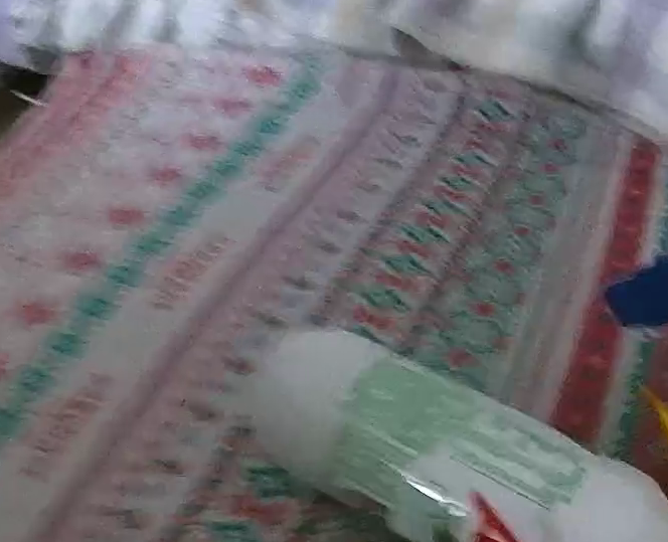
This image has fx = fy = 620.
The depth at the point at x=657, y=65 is 20 centimetres.
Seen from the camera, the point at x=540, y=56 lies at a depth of 22 centimetres.
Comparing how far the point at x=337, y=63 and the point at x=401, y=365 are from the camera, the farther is the point at x=337, y=63.
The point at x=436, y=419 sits 13 centimetres from the camera.
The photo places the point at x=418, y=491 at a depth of 12 centimetres.
